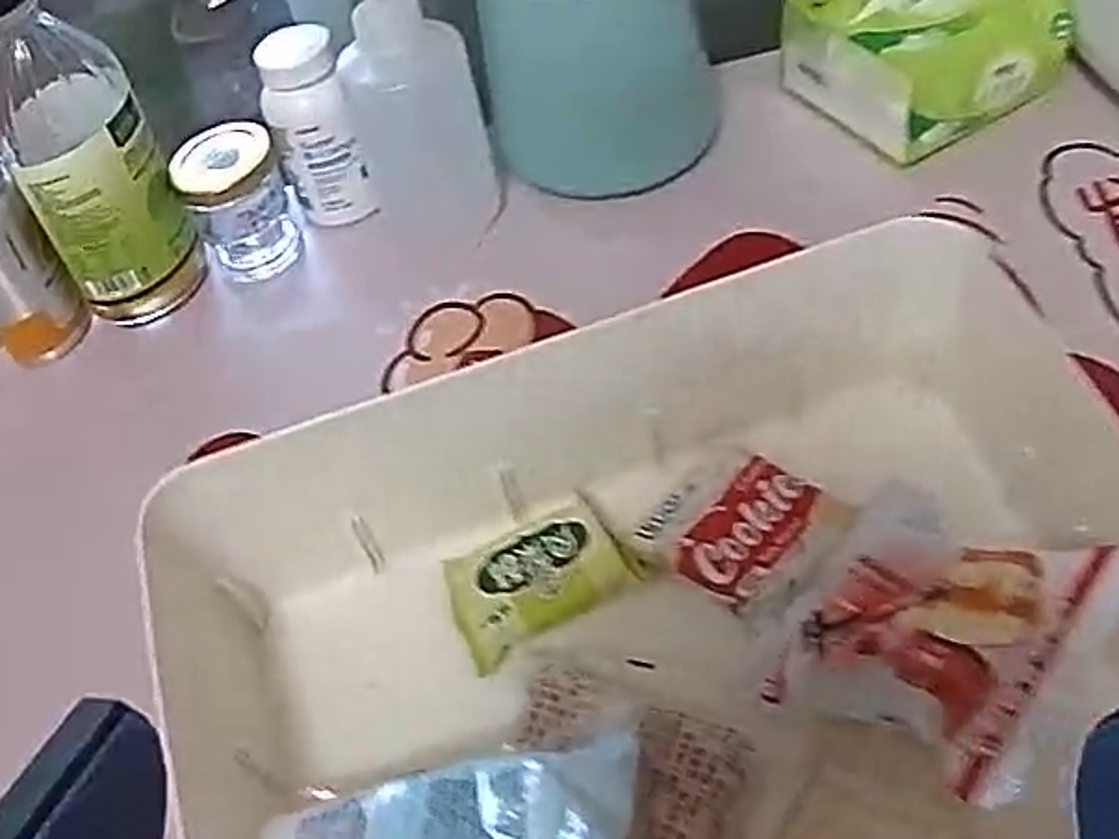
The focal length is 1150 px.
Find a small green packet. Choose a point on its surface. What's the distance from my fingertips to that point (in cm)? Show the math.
Where the fingertips would meet: pixel (604, 695), depth ~ 13.1 cm
Small green packet: pixel (557, 567), depth ~ 41.8 cm
Ahead = object depth - fingertip depth = 41.8 - 13.1 = 28.7 cm
Right of the fingertips ~ -1.8 cm
Down from the fingertips ~ 2.8 cm
Straight-line distance = sqrt(ahead**2 + right**2 + down**2) = sqrt(28.7**2 + (-1.8)**2 + 2.8**2) = 28.9 cm
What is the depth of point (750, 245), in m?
0.539
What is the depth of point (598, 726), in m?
0.342
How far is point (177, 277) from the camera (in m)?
0.553
